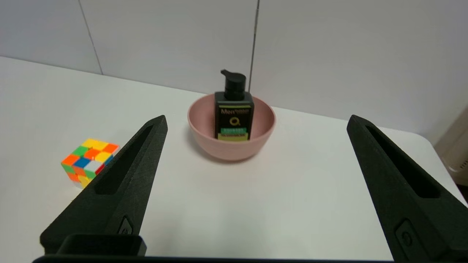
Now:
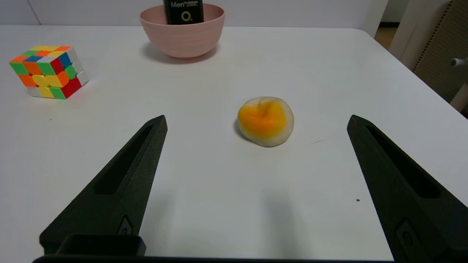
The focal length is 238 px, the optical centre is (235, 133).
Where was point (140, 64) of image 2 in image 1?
[181, 155]
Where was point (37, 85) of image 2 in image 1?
[80, 181]
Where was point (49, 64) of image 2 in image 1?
[94, 173]
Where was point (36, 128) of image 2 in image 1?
hidden
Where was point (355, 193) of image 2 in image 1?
out of view
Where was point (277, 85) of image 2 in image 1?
[319, 221]
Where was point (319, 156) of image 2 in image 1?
out of view
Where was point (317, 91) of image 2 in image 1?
[364, 242]
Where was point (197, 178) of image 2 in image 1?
out of view
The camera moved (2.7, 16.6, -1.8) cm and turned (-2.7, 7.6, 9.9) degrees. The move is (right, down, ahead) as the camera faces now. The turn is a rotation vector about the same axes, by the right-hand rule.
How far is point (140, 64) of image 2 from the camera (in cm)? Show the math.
In image 1: (181, 155)
Lens distortion: small
With the camera's turn undone = (181, 155) rotated by (2.7, -7.6, -9.9) degrees = (151, 156)
Shift in y = 156 - 64 = 92 px
Pixels from centre = 156 - 133 = 23 px
Depth = (focal length · move down - pixels from centre · move ahead) / shift = (238 · 16.6 - 23 · (-1.8)) / 92 = (3950.8 - (-41.4)) / 92 = 3992.2 / 92 = 43.4 cm
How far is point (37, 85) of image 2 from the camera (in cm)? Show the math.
In image 1: (80, 181)
Lens distortion: small
With the camera's turn undone = (80, 181) rotated by (2.7, -7.6, -9.9) degrees = (44, 205)
Shift in y = 205 - 85 = 120 px
Pixels from centre = 205 - 133 = 72 px
Depth = (focal length · move down - pixels from centre · move ahead) / shift = (238 · 16.6 - 72 · (-1.8)) / 120 = (3950.8 - (-129.6)) / 120 = 4080.4 / 120 = 34.0 cm
